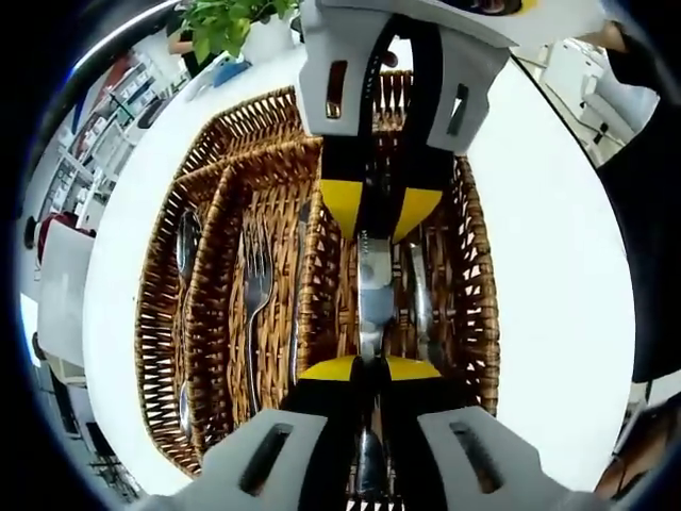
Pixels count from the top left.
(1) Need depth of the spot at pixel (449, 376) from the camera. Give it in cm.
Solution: 11.4
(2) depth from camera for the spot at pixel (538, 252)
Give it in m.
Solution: 0.133
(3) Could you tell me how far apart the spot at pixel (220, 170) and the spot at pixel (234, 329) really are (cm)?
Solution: 12.7
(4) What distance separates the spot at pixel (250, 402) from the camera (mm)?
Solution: 126
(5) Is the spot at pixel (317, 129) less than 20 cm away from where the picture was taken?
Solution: Yes.
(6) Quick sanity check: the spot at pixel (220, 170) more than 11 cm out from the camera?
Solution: Yes.
